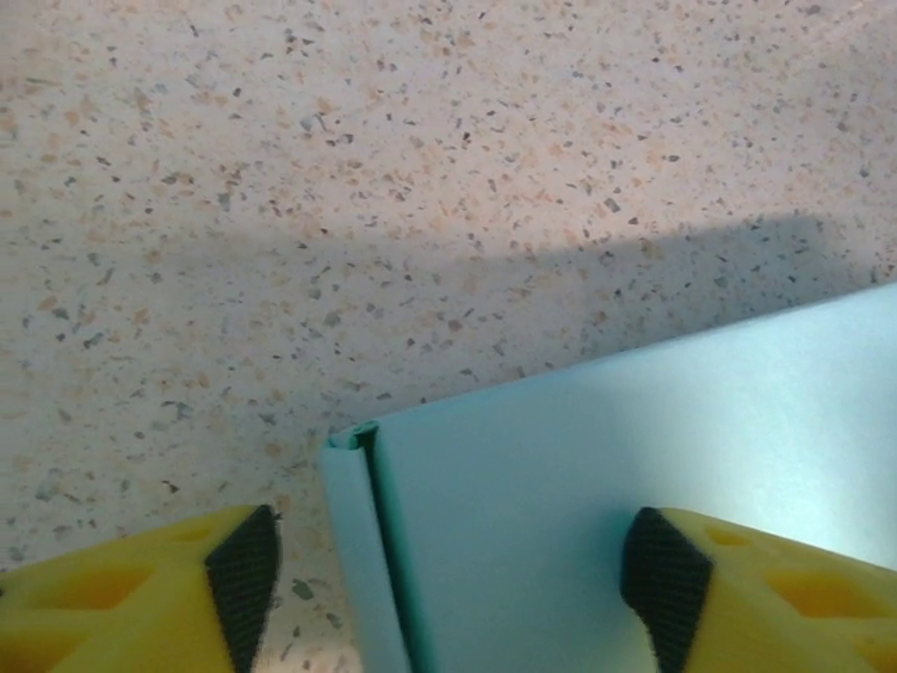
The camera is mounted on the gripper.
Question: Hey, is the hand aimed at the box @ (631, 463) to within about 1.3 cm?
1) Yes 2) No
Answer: 2

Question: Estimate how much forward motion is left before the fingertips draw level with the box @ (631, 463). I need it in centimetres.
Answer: 0.7 cm.

